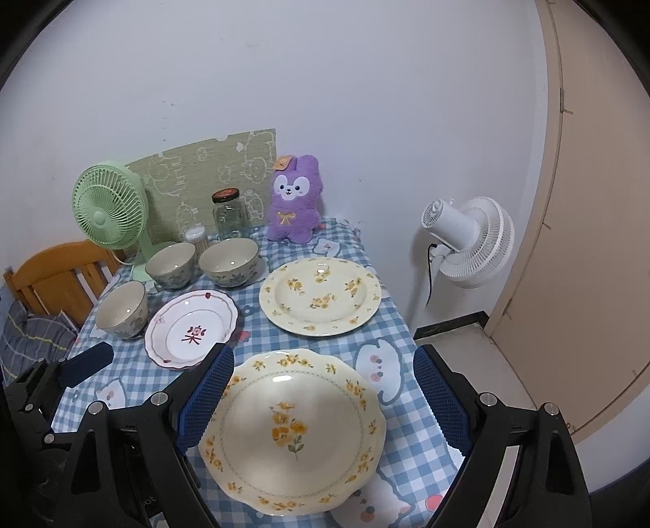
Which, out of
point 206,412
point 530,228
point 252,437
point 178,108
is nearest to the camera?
point 206,412

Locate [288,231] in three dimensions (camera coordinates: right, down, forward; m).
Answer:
(-0.086, -0.117, 0.604)

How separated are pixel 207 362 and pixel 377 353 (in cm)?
30.3

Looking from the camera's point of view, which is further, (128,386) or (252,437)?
(128,386)

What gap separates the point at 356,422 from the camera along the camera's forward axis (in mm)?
259

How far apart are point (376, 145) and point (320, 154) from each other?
16.4 cm

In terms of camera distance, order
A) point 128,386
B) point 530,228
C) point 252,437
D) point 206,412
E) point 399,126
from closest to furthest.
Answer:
1. point 206,412
2. point 252,437
3. point 128,386
4. point 399,126
5. point 530,228

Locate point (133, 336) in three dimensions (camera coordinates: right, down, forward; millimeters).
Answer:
(-369, 112, 376)

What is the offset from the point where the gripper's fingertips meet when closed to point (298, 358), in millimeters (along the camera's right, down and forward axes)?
(-34, 69, 192)

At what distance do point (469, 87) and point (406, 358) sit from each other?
827 millimetres

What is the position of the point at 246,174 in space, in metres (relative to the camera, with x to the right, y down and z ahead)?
(-0.208, -0.283, 0.612)

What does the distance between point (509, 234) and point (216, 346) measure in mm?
714

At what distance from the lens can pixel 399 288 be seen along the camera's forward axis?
97.4 cm

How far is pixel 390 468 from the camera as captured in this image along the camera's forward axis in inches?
8.61

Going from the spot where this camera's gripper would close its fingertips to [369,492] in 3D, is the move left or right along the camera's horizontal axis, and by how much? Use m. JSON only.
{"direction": "right", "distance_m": 0.050}

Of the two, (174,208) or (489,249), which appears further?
(174,208)

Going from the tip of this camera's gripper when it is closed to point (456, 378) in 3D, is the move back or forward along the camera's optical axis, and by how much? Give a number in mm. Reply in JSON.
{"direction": "back", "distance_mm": 48}

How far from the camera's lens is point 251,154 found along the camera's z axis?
582 mm

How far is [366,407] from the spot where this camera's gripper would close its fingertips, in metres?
0.18

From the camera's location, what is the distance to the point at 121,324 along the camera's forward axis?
313 mm

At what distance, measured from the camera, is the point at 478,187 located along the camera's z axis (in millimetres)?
750

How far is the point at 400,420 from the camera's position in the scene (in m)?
0.27

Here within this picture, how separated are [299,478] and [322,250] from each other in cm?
46.9

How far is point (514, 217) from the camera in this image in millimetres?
867

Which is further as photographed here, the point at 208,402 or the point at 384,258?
the point at 384,258

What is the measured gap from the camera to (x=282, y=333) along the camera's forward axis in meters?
0.40

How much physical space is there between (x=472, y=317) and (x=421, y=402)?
3.991 feet
